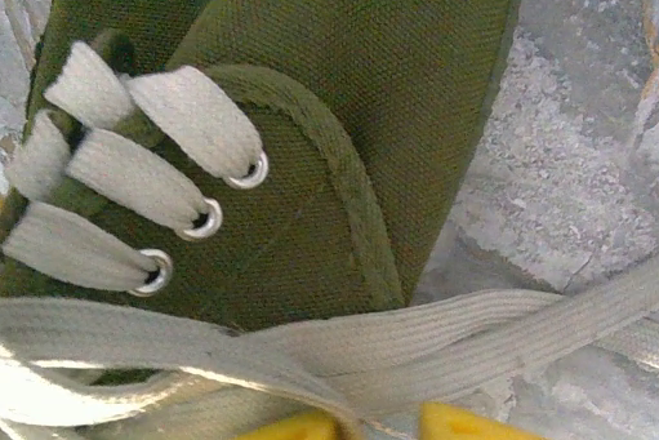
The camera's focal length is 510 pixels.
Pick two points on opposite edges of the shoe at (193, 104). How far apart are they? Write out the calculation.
Real size ≈ 9.6 cm
Opposite edges: (31, 82), (475, 143)
Size in pixels = sqrt((475 - 31)^2 + (143 - 82)^2) = 448 px
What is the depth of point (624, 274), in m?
0.124
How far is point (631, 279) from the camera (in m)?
0.124
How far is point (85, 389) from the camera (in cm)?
7.1
